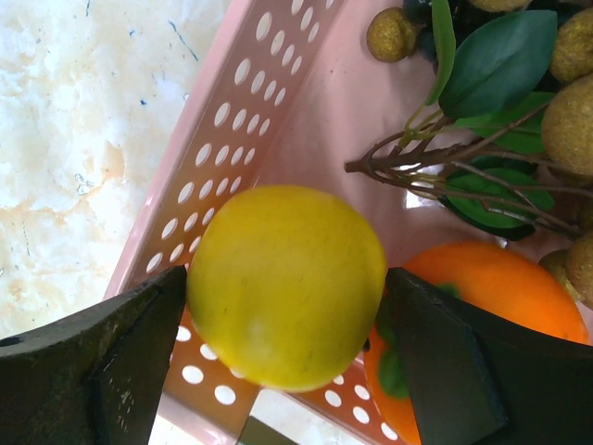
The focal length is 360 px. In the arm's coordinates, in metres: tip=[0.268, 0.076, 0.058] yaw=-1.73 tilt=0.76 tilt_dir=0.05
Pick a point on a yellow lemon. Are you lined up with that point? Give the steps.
Yellow lemon: at (289, 266)
Where the gripper would land, going straight down: (287, 274)
Gap right in the image ≈ 0.008 m
Gap up in the image ≈ 0.012 m
Image right, in the arm's axes = (cos(yaw), sin(yaw)) = (cos(-1.73), sin(-1.73)) = (-0.159, -0.987)
Image up, in the arm's axes = (-sin(yaw), cos(yaw)) = (0.987, -0.159)
Move = gap right × image right + gap up × image up = 0.008 × (-0.159, -0.987) + 0.012 × (0.987, -0.159) = (0.011, -0.010) m
Target = tip + move = (0.268, 0.076) + (0.011, -0.010) = (0.279, 0.066) m
Distance to move = √(0.011² + (-0.010)²) = 0.015 m
Lined up (within 0.02 m)? 0.015 < 0.02, so yes
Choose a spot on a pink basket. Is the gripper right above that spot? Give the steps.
Pink basket: at (291, 99)
Where the gripper would land, going straight down: (287, 274)
Gap right in the image ≈ -0.005 m
Gap up in the image ≈ 0.077 m
Image right, in the arm's axes = (cos(yaw), sin(yaw)) = (cos(-1.73), sin(-1.73)) = (-0.159, -0.987)
Image up, in the arm's axes = (-sin(yaw), cos(yaw)) = (0.987, -0.159)
Move = gap right × image right + gap up × image up = -0.005 × (-0.159, -0.987) + 0.077 × (0.987, -0.159) = (0.077, -0.007) m
Target = tip + move = (0.268, 0.076) + (0.077, -0.007) = (0.345, 0.069) m
Distance to move = √(0.077² + (-0.007)²) = 0.077 m
Lined up (within 0.02 m)? 0.077 ≥ 0.02, so no
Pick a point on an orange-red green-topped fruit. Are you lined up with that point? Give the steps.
Orange-red green-topped fruit: at (495, 278)
Where the gripper would land, going straight down: (287, 274)
Gap right in the image ≈ 0.077 m
Gap up in the image ≈ 0.005 m
Image right, in the arm's axes = (cos(yaw), sin(yaw)) = (cos(-1.73), sin(-1.73)) = (-0.159, -0.987)
Image up, in the arm's axes = (-sin(yaw), cos(yaw)) = (0.987, -0.159)
Move = gap right × image right + gap up × image up = 0.077 × (-0.159, -0.987) + 0.005 × (0.987, -0.159) = (-0.007, -0.077) m
Target = tip + move = (0.268, 0.076) + (-0.007, -0.077) = (0.261, -0.001) m
Distance to move = √((-0.007)² + (-0.077)²) = 0.077 m
Lined up (within 0.02 m)? 0.077 ≥ 0.02, so no
